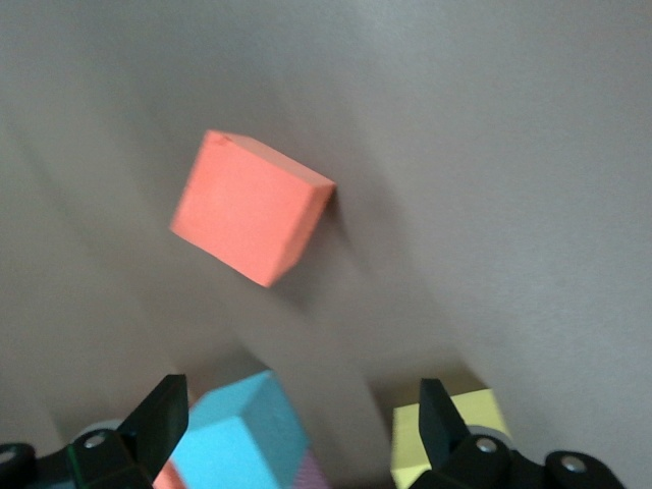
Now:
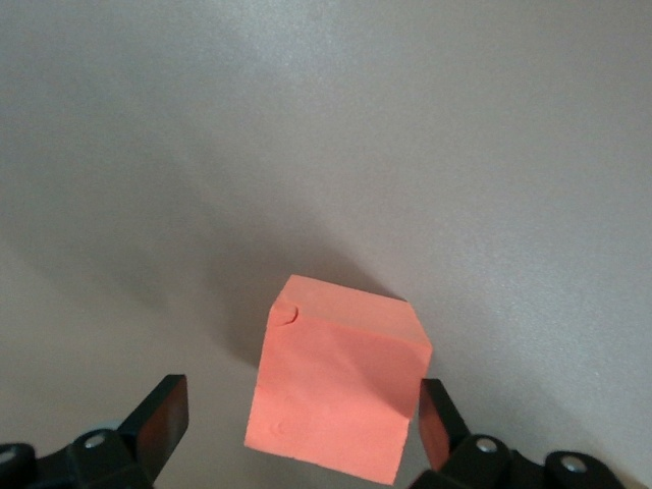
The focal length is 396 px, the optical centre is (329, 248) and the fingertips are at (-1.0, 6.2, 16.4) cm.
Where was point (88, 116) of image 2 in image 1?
out of view
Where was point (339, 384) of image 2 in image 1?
[247, 194]
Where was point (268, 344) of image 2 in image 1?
[200, 156]
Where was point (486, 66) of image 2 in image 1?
out of view
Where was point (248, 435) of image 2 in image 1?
[173, 223]
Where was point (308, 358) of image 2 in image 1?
[227, 172]
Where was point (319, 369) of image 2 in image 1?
[235, 182]
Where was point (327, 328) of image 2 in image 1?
[248, 156]
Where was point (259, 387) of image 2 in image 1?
[188, 187]
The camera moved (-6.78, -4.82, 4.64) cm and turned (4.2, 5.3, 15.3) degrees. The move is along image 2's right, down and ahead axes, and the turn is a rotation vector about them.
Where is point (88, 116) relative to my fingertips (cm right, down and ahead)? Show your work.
In image 1: out of view, so can't triangulate
Depth ≈ 19.9 cm
Right of the camera ≈ -12.3 cm
Down from the camera ≈ -6.7 cm
From the fingertips = (right, down, depth) - fingertips = (-12.3, -6.7, 19.9) - (-1.0, 6.2, 16.4) = (-11.3, -12.9, 3.5) cm
If I closed now, would that point be between the fingertips? no
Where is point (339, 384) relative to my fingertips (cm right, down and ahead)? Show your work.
In image 1: (247, 194)
Lens distortion: small
Without the rotation = (247, 194) rotated by (-4.2, -5.3, -15.3) degrees = (201, 251)
Shift in x = 201 - 339 = -138 px
Pixels from centre = 201 - 329 = -128 px
Depth = (focal length · move right - pixels from centre · move ahead) / shift = (396 · (-6.78) - (-128) · 4.64) / (-138) = (-2684.88 - (-593.92)) / (-138) = -2090.96 / (-138) = 15.2 cm
Right of the camera = (x - centre x) · depth / focal length = (339 - 329) · 15.2 / 396 = 0.4 cm
Down from the camera = (y - centre y) · depth / focal length = (384 - 248) · 15.2 / 396 = 5.2 cm
From the fingertips = (right, down, depth) - fingertips = (0.4, 5.2, 15.2) - (-1.0, 6.2, 16.4) = (1.4, -1.0, -1.2) cm
If I closed now, would that point be between the fingertips? maybe
